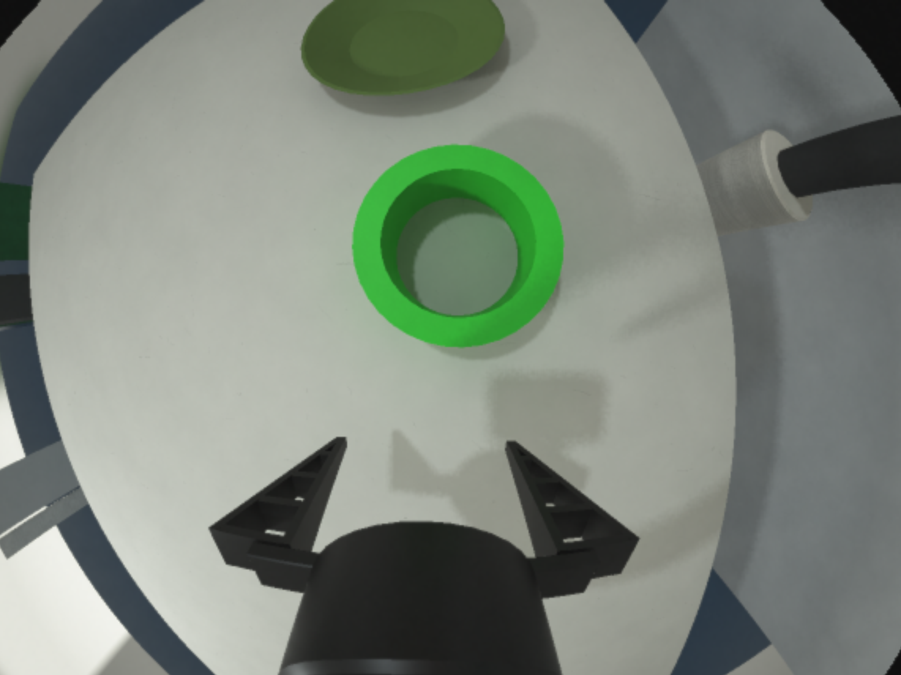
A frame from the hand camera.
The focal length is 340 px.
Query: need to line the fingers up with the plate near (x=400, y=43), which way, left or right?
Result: Left, that's it.
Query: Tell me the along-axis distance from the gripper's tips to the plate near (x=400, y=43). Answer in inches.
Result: I'd say 3.8 in.
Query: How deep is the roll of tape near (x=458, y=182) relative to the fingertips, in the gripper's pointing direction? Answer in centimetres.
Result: Roughly 5.2 cm ahead of the tips.
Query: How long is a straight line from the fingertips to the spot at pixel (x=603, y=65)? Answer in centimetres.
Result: Roughly 30.5 cm.
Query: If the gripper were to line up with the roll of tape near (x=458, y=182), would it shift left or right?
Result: Right, that's it.
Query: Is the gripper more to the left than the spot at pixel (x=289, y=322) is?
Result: No
